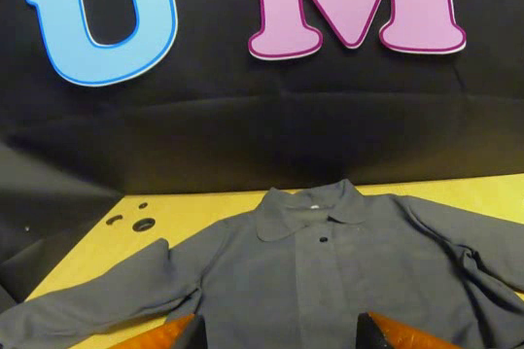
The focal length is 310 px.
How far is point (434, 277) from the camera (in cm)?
38.4
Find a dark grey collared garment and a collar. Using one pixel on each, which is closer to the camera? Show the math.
Dark grey collared garment: at (333, 253), depth ≈ 48.8 cm
Collar: at (338, 194), depth ≈ 62.7 cm
Compare the depths: 48.8 < 62.7
Closer: dark grey collared garment
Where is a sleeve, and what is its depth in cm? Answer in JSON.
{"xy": [144, 287], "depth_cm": 42.2}
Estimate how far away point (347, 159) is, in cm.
60.8
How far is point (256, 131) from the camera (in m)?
0.580
